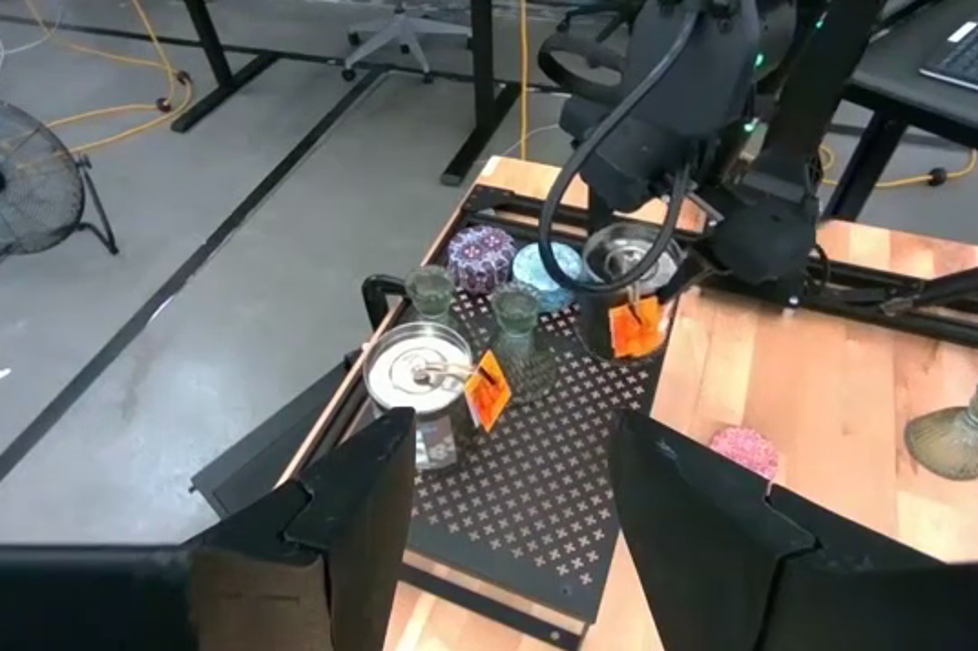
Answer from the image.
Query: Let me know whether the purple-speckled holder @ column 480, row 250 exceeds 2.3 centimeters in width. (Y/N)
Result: Y.
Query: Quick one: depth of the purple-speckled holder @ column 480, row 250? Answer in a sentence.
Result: The depth of the purple-speckled holder @ column 480, row 250 is 21.4 inches.
